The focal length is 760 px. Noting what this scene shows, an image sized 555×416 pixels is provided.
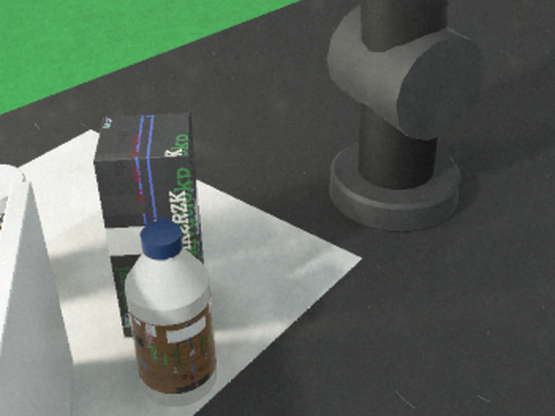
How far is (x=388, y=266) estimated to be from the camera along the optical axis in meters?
0.744

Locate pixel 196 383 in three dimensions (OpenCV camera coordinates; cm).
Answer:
(-6.4, 13.7, 60.3)

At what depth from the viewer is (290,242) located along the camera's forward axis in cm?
77.4

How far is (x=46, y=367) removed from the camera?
52.8 cm

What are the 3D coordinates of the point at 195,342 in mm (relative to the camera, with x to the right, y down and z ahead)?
(-62, 101, 578)

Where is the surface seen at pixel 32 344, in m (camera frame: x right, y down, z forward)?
(-0.158, 0.087, 0.489)

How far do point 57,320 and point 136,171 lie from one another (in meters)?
0.133

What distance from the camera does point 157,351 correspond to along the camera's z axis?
575mm

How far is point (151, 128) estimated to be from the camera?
0.595m

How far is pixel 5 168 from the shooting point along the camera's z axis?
66.9cm

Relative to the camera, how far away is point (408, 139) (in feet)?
2.461

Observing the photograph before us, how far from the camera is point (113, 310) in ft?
2.290

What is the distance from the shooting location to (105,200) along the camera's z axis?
22.88 inches
